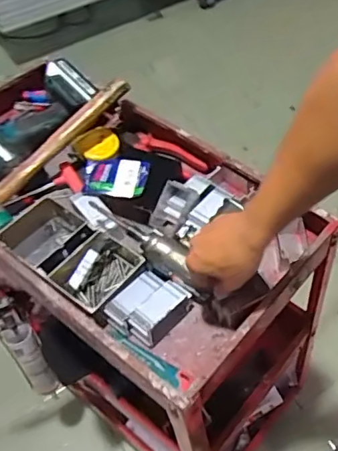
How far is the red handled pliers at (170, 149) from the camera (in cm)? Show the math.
Edges: (133, 132), (202, 173)
True size across the view ≈ 13.9 cm
Size in the image = √((202 - 133)² + (173 - 132)²) = 80 px
Focal length ≈ 510 px
Depth = focal length × true size / size in the image = 510 × 13.9 / 80 = 88.6 cm
